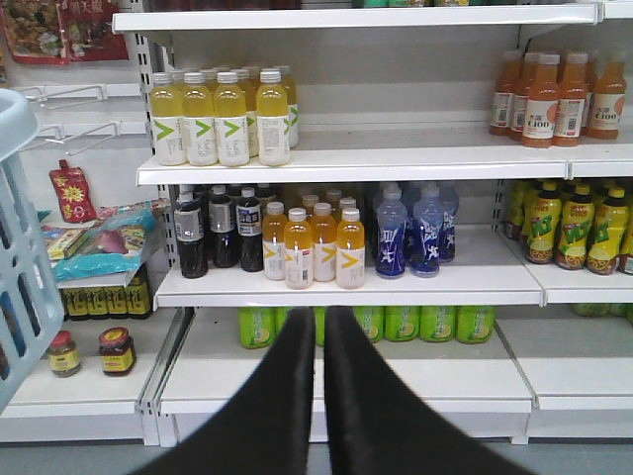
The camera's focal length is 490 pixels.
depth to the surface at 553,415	1172 mm
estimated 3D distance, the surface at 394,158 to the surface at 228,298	490 mm
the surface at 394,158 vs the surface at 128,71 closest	the surface at 394,158
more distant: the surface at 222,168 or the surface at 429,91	the surface at 429,91
